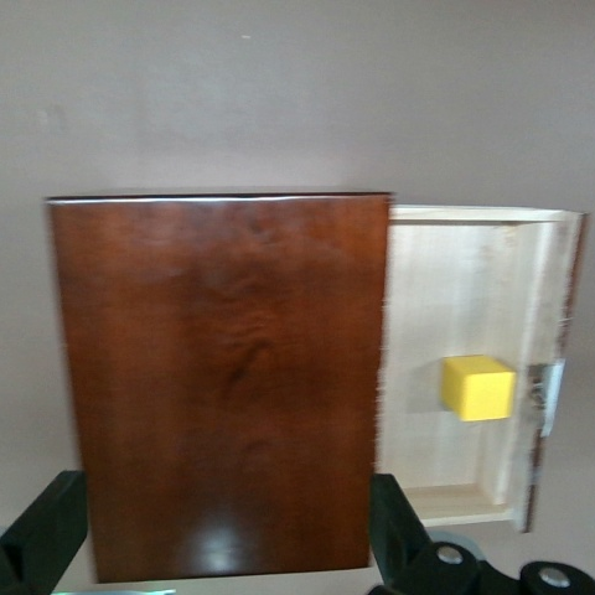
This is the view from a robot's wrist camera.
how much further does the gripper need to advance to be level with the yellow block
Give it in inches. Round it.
Looks like 12 inches.
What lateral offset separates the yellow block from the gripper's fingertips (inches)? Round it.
It comes to 9 inches right.
